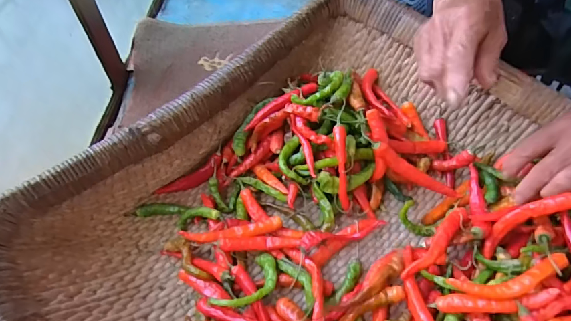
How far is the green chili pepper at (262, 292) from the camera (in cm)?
40.3
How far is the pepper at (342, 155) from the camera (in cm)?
44.1
